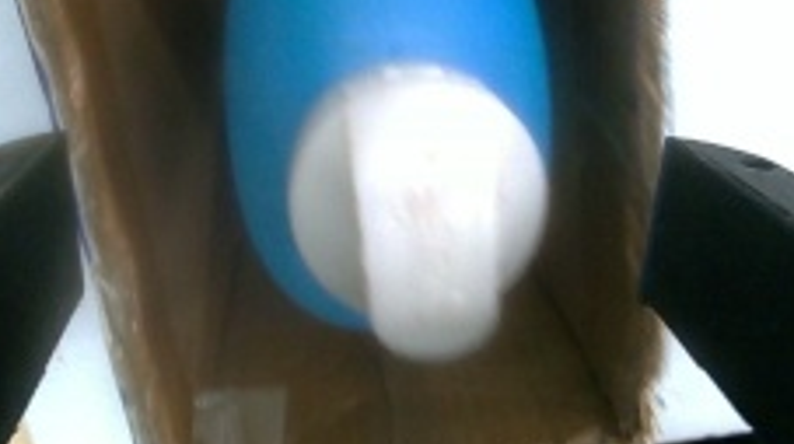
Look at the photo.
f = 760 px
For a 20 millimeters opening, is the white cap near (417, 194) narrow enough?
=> No.
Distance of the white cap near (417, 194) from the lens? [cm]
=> Around 9 centimeters.
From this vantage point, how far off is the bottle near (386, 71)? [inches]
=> Around 4 inches.
